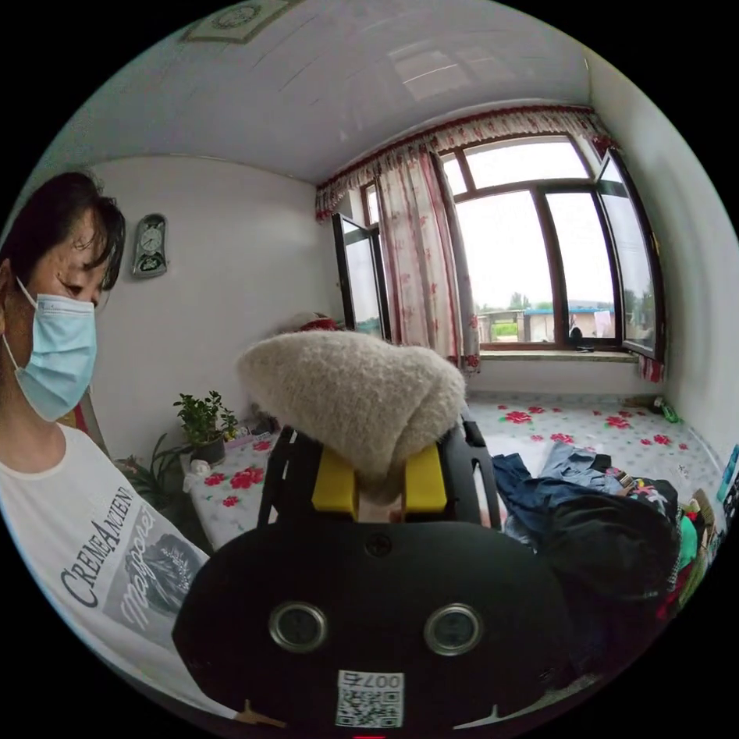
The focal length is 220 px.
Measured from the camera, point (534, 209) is 141.6 cm away.
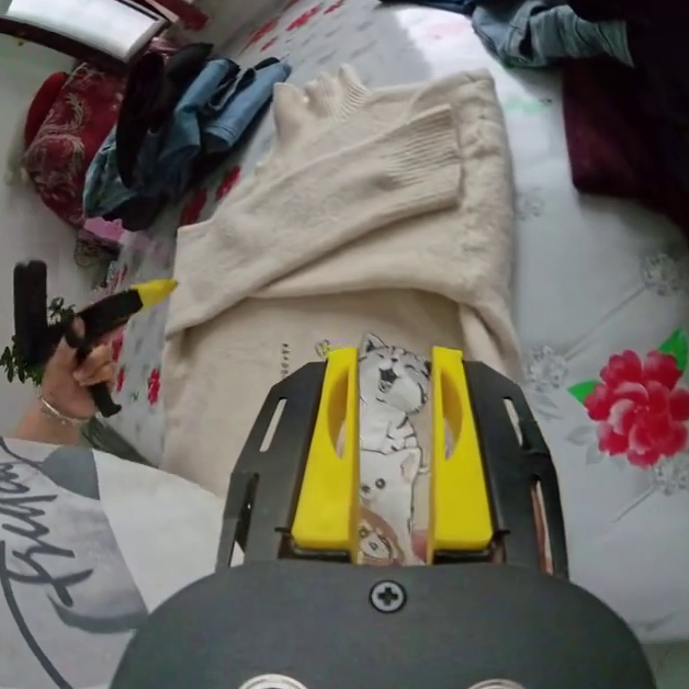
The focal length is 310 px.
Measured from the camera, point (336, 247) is 30.2 cm away.
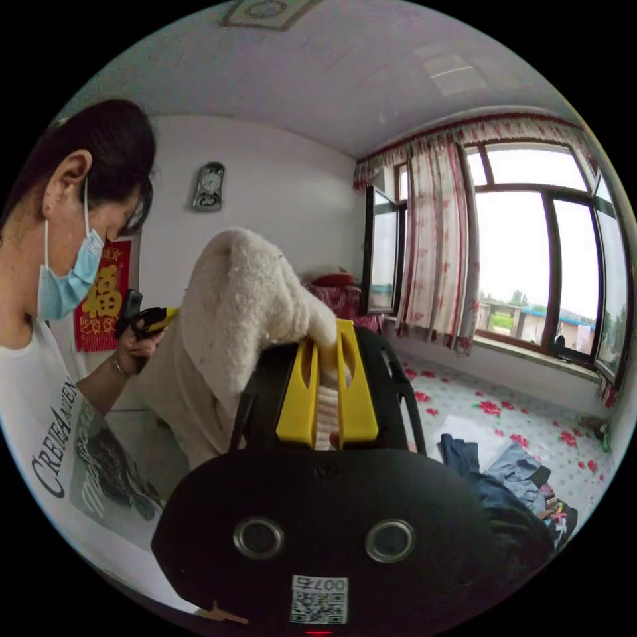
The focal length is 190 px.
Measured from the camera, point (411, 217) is 192.5 cm away.
